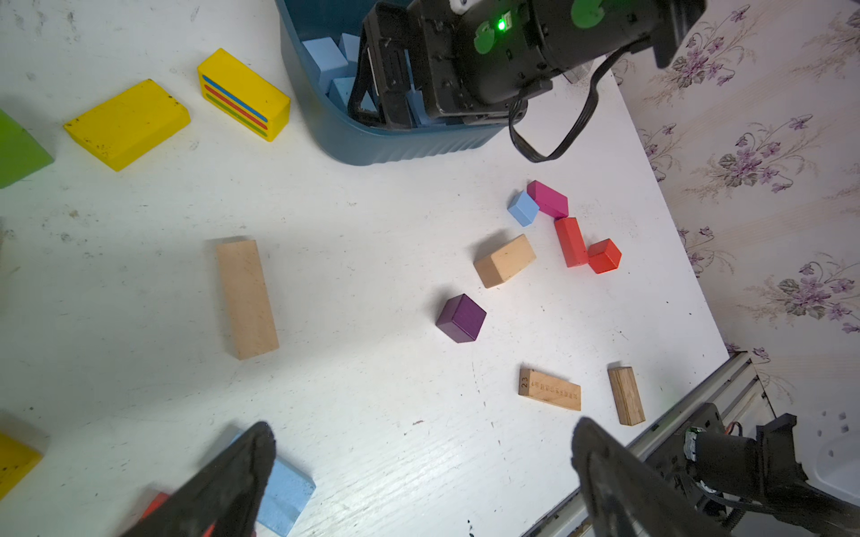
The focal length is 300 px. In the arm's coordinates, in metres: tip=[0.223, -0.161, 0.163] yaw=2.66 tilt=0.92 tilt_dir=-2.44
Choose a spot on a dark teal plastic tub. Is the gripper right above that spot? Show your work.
Dark teal plastic tub: at (356, 144)
Going straight down, the gripper lands at: (331, 406)
Gap right in the image ≈ -0.009 m (measured in the arm's xy plane; from this camera angle, the point appears right of the landing spot)
Gap up in the image ≈ 0.184 m
Image right, in the arm's axes = (cos(yaw), sin(yaw)) = (cos(2.66), sin(2.66)) = (-0.886, 0.463)
Image up, in the arm's axes = (-sin(yaw), cos(yaw)) = (-0.463, -0.886)
Move = gap right × image right + gap up × image up = -0.009 × (-0.886, 0.463) + 0.184 × (-0.463, -0.886) = (-0.077, -0.167) m
Goal = tip + move = (0.223, -0.161) + (-0.077, -0.167) = (0.146, -0.328) m
Length of the move = √((-0.077)² + (-0.167)²) = 0.184 m
Lined up (within 0.02 m)? 0.184 ≥ 0.02, so no
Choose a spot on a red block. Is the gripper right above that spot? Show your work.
Red block: at (604, 254)
Going straight down, the gripper lands at: (331, 406)
Gap right in the image ≈ 0.327 m
Gap up in the image ≈ 0.164 m
Image right, in the arm's axes = (cos(yaw), sin(yaw)) = (cos(2.66), sin(2.66)) = (-0.886, 0.463)
Image up, in the arm's axes = (-sin(yaw), cos(yaw)) = (-0.463, -0.886)
Move = gap right × image right + gap up × image up = 0.327 × (-0.886, 0.463) + 0.164 × (-0.463, -0.886) = (-0.366, 0.006) m
Goal = tip + move = (0.223, -0.161) + (-0.366, 0.006) = (-0.143, -0.155) m
Length of the move = √((-0.366)² + 0.006²) = 0.366 m
Lined up (within 0.02 m)? 0.366 ≥ 0.02, so no
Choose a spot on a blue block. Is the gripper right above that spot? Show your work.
Blue block: at (329, 66)
Going straight down, the gripper lands at: (331, 406)
Gap right in the image ≈ -0.037 m
Gap up in the image ≈ 0.259 m
Image right, in the arm's axes = (cos(yaw), sin(yaw)) = (cos(2.66), sin(2.66)) = (-0.886, 0.463)
Image up, in the arm's axes = (-sin(yaw), cos(yaw)) = (-0.463, -0.886)
Move = gap right × image right + gap up × image up = -0.037 × (-0.886, 0.463) + 0.259 × (-0.463, -0.886) = (-0.087, -0.247) m
Goal = tip + move = (0.223, -0.161) + (-0.087, -0.247) = (0.136, -0.408) m
Length of the move = √((-0.087)² + (-0.247)²) = 0.262 m
Lined up (within 0.02 m)? 0.262 ≥ 0.02, so no
